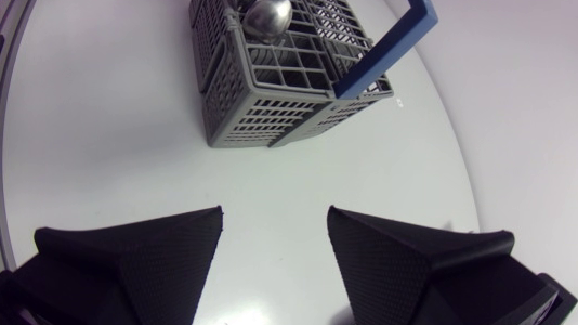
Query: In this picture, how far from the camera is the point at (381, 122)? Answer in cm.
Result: It's roughly 39.1 centimetres from the lens.
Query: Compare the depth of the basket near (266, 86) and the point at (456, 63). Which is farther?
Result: Probably the point at (456, 63).
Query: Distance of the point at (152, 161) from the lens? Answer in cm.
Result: 20.3 centimetres.
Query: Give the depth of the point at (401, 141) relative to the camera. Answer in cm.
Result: Around 40.8 centimetres.
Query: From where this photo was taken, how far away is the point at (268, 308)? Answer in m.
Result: Close to 0.219 metres.
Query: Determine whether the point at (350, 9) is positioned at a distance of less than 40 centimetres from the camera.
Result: yes
